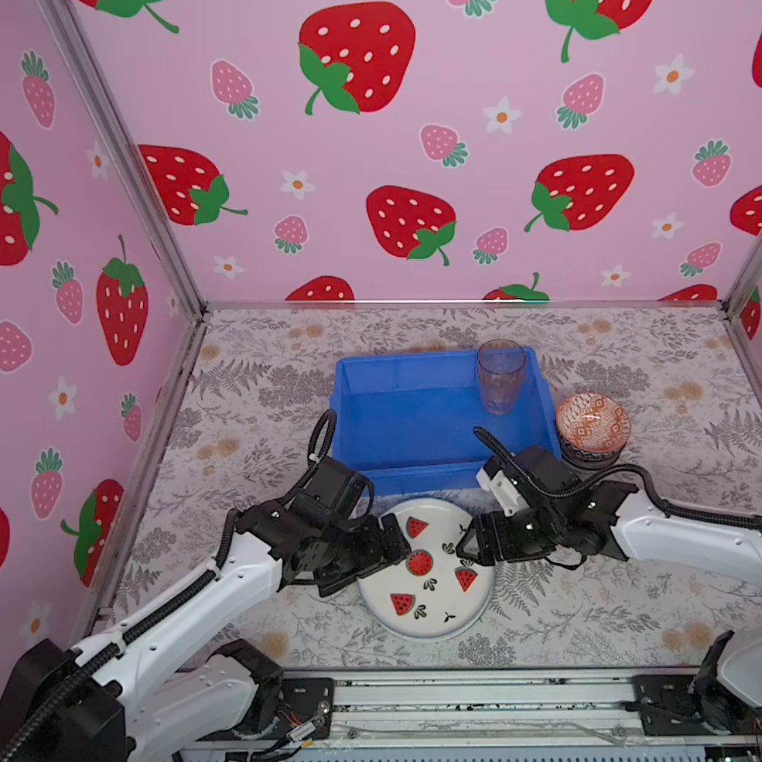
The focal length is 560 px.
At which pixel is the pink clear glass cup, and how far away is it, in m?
(500, 360), 1.026 m
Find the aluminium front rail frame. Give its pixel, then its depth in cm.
(451, 728), 74.3 cm
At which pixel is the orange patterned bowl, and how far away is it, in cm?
(592, 422), 95.4 cm
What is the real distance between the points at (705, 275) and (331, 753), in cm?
111.3
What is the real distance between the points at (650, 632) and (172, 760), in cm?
66.4
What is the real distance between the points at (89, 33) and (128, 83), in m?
0.079
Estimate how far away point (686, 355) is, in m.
1.160
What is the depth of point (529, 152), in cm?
101.7
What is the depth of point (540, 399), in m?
0.972
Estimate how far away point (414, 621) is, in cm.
80.4
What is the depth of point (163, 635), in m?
0.462
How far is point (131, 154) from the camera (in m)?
0.971
